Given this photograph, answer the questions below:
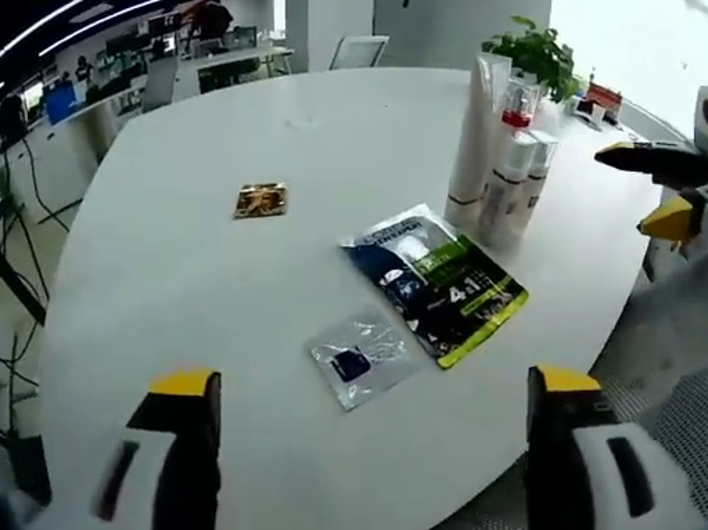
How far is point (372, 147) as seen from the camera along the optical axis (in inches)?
17.54

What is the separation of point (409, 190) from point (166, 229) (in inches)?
12.25

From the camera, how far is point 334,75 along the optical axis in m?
0.89

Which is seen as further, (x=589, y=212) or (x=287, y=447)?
(x=589, y=212)

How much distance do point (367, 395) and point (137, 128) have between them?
0.91 m

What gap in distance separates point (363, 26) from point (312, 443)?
3288 millimetres

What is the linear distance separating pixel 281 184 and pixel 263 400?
271 mm

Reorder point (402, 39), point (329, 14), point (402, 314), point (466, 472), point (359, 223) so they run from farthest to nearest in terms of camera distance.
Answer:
point (402, 39), point (329, 14), point (359, 223), point (402, 314), point (466, 472)

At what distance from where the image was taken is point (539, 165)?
23.0 cm

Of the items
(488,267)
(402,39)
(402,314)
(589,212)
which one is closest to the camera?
(402,314)

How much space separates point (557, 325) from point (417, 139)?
0.39m

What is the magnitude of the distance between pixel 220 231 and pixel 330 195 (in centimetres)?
13.8

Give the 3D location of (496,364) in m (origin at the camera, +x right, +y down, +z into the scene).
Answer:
(0.110, 0.080, 0.199)

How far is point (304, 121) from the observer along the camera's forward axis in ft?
1.76

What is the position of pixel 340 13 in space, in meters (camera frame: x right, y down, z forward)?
(-0.167, -2.412, 2.033)

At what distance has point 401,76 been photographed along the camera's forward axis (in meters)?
0.90

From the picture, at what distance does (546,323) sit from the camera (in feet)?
0.72

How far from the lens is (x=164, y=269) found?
0.26 meters

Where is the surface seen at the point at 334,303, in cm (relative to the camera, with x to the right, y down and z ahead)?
(-1.6, 3.2, 24.1)

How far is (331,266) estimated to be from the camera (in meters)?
0.27

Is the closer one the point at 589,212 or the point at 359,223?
the point at 359,223

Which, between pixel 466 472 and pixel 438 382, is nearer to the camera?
pixel 466 472

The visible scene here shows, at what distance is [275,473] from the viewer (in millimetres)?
147
